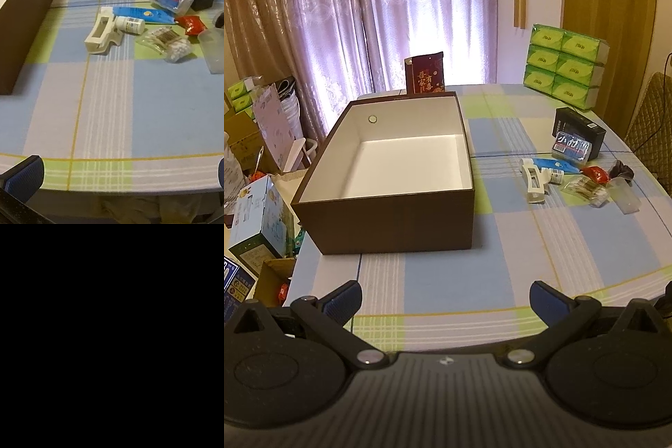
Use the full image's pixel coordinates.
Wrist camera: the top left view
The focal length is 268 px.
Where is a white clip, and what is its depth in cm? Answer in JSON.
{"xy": [102, 33], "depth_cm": 42.6}
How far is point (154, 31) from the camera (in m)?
0.422
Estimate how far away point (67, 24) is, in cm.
47.9
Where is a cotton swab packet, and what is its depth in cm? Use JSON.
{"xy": [168, 42], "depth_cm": 40.1}
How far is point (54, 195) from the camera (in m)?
0.298
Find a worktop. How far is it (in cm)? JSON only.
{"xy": [168, 111], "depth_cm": 34.9}
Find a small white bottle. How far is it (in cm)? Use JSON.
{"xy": [130, 24], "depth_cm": 43.5}
